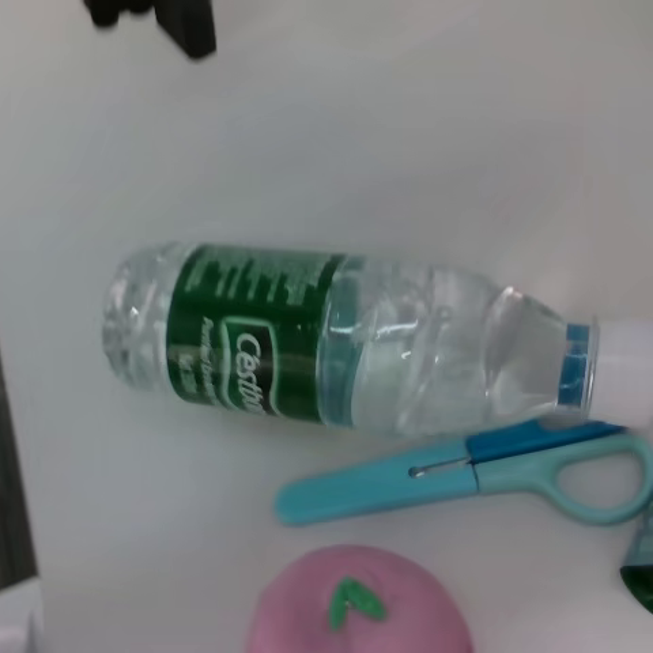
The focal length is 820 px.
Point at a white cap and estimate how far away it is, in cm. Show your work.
Pixel: (621, 400)
Edges: (621, 320), (621, 425)
Apparent size = 425 - 320 = 105 px
Physical size ≈ 3.3 cm
Depth = focal length × physical size / apparent size = 820 × 3.3 / 105 = 25.8 cm
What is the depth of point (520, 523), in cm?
26.6
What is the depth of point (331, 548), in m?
0.279
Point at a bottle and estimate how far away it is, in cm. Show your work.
Pixel: (367, 343)
Edges: (369, 432), (391, 262)
Apparent size = √((391 - 369)² + (432 - 262)²) = 171 px
Physical size ≈ 5.6 cm
Depth = focal length × physical size / apparent size = 820 × 5.6 / 171 = 26.9 cm
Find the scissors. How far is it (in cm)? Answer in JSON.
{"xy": [524, 456], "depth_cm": 27.0}
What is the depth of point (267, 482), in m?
0.298
